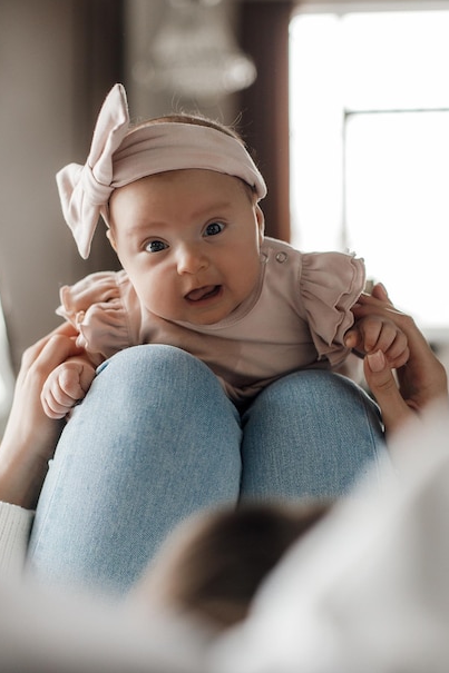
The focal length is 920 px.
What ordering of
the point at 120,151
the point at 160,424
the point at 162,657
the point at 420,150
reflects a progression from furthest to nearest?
the point at 420,150 > the point at 120,151 > the point at 160,424 > the point at 162,657

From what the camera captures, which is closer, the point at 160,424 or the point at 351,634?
the point at 351,634

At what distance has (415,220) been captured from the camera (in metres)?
3.64

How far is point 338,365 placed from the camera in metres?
1.06

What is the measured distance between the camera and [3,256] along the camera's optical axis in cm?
265

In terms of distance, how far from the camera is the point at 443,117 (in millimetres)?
3719

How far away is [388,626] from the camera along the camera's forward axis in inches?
11.9

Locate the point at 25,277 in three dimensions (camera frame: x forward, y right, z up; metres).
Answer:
(2.83, -0.62, 0.18)

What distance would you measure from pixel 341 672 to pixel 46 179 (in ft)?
9.35

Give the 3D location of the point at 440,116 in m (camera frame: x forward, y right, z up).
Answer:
(3.72, 0.88, 0.89)

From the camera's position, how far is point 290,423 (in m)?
0.89

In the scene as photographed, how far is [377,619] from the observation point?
30cm

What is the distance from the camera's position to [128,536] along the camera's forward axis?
2.53 ft

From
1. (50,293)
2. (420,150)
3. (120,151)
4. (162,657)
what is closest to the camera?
(162,657)

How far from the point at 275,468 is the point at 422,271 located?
2.83 metres

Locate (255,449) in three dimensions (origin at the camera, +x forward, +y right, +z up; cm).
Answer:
(89, 3, -11)

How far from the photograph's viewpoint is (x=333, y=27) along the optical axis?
3.95 m

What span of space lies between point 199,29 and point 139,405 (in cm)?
329

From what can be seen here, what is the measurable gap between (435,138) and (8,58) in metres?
1.67

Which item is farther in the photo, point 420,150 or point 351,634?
point 420,150

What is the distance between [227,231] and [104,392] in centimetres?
22

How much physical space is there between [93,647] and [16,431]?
741 mm

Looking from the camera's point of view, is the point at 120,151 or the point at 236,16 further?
the point at 236,16
